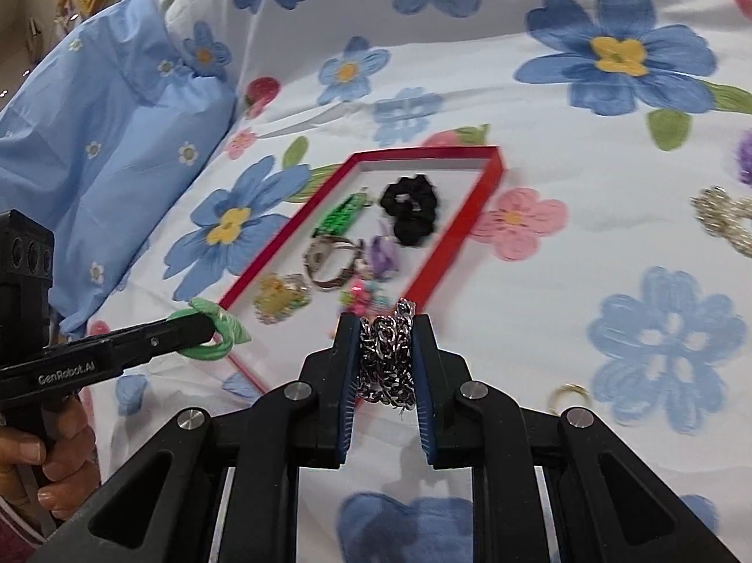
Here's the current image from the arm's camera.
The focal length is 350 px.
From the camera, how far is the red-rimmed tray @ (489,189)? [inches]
12.1 inches

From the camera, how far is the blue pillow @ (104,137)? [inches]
25.8 inches

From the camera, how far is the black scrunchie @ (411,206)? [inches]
12.9 inches

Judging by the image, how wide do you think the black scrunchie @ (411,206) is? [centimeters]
4.7 centimeters

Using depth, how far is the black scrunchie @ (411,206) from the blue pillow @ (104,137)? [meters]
0.815 meters

